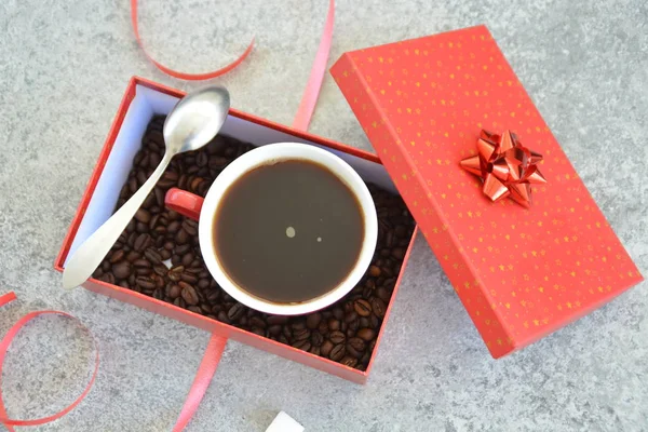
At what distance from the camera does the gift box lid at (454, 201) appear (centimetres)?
About 53.1cm.
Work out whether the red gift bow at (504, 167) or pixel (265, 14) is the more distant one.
Pixel (265, 14) is more distant.
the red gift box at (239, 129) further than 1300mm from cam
No.
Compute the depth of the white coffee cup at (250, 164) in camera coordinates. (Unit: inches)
Somewhere near 21.9in.
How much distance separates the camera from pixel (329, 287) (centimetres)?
Looks like 54.4cm.
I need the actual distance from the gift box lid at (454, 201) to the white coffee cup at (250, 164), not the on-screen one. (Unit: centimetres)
Around 11.2cm, point to point.
